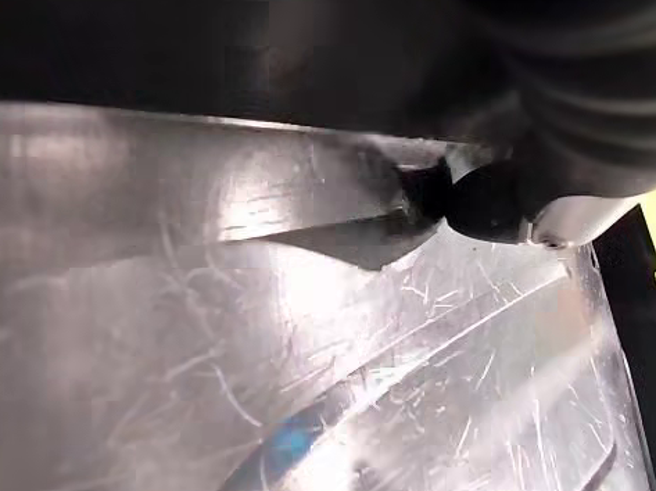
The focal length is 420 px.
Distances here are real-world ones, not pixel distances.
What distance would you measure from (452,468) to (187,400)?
0.073 meters

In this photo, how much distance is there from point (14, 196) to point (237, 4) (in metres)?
0.046

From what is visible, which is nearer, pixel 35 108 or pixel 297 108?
pixel 35 108

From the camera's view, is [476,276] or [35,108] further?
[476,276]

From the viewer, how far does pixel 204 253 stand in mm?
85

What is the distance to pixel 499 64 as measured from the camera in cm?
10.9

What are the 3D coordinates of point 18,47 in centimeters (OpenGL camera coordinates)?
(-4.5, 2.9, -6.1)

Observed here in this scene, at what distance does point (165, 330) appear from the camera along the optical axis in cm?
7.8

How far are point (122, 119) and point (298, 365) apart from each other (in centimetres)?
6.1

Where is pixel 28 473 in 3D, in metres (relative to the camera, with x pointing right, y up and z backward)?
(-0.044, -0.033, -0.060)

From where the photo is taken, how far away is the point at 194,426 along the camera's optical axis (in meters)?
0.077

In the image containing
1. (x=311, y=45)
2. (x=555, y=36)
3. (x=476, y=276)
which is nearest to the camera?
(x=555, y=36)

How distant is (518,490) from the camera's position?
122 mm

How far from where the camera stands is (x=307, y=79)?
0.092 metres

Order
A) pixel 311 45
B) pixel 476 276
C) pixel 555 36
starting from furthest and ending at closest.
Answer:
pixel 476 276
pixel 311 45
pixel 555 36

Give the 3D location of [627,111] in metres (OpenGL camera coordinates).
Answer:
(0.049, 0.022, -0.069)

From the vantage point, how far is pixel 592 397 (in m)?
0.176

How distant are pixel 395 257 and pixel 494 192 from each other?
0.032 meters

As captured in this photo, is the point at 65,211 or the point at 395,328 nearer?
the point at 65,211

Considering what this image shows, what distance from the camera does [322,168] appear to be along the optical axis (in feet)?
0.337

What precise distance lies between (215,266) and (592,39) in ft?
0.247

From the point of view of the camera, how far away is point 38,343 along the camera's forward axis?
65 mm

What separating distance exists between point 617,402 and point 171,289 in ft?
0.685
